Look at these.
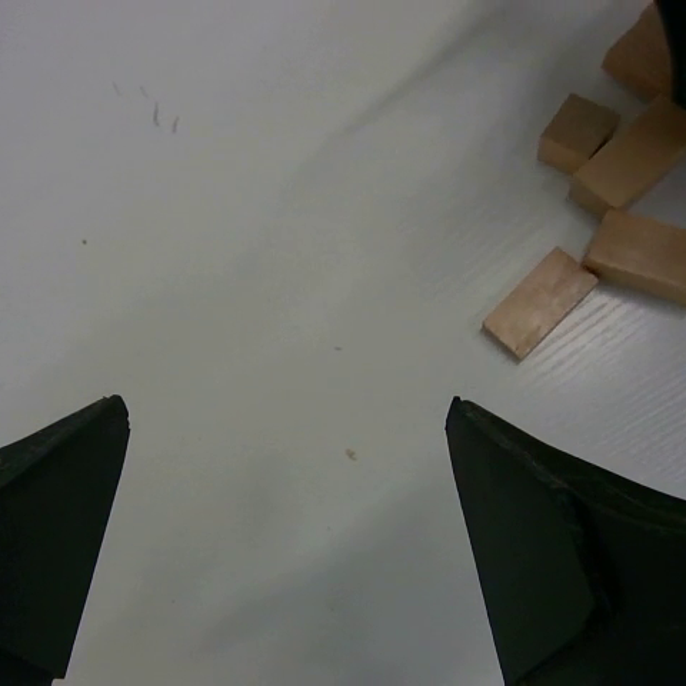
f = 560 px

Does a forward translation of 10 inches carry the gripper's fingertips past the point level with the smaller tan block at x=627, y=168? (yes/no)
yes

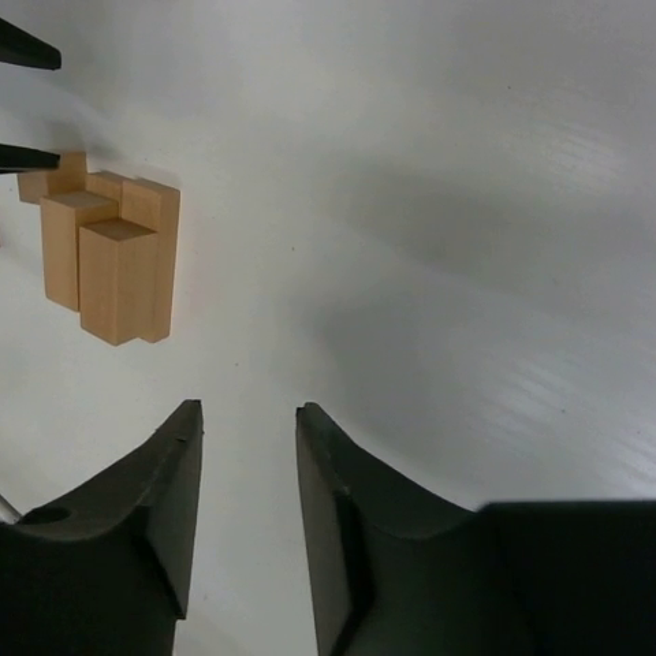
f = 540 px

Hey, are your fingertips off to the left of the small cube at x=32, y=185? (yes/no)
no

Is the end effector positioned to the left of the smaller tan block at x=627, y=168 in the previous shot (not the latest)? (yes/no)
yes

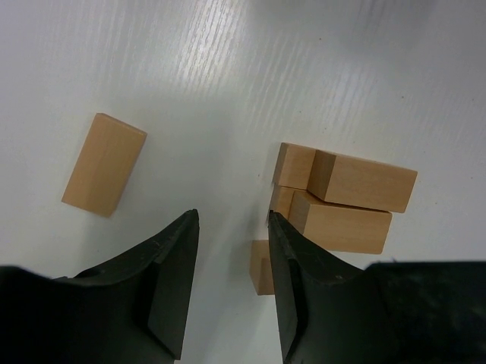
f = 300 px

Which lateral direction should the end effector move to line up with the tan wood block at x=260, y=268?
right

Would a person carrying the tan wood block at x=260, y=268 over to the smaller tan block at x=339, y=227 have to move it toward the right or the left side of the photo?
right

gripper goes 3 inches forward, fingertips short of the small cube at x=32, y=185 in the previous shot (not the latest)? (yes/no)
yes

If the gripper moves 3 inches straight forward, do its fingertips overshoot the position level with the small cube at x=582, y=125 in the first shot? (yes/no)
no

